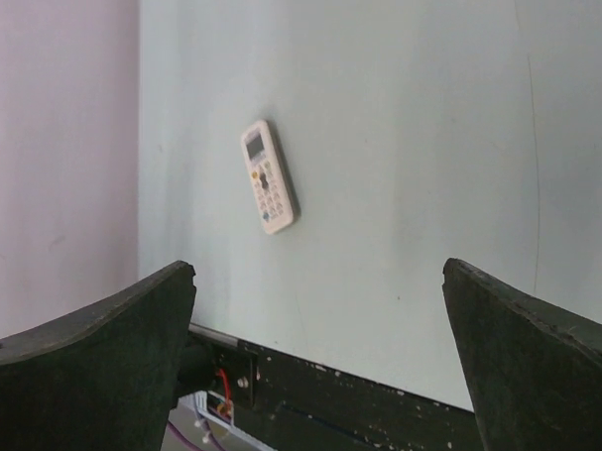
Prompt: Give me the longest visible dimension of the remote at [265, 170]. Give it in cm. Round it. Leave out the unit.
Response: 13

Prompt: What depth does the camera see the remote at [265, 170] at in cm? Round it. Leave out the unit.
Response: 50

